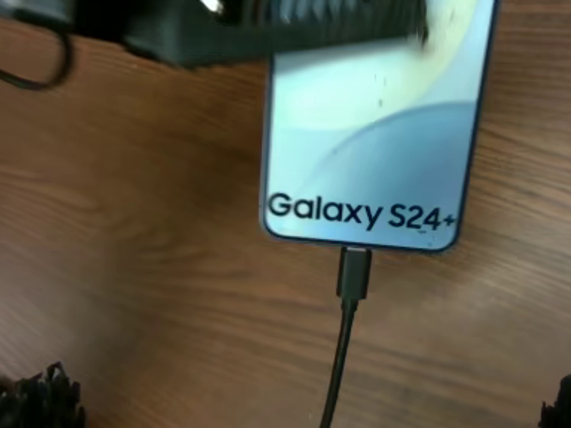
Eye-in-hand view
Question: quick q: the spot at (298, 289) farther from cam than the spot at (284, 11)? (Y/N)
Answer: Y

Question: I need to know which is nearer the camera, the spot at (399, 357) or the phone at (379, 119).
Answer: The phone at (379, 119)

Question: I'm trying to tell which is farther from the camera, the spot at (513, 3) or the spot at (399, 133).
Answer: The spot at (513, 3)

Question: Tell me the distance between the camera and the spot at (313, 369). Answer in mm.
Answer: Around 361 mm

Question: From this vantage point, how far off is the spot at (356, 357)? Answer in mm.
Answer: Around 348 mm

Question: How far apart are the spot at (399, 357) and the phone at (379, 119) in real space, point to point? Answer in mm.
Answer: Around 222 mm

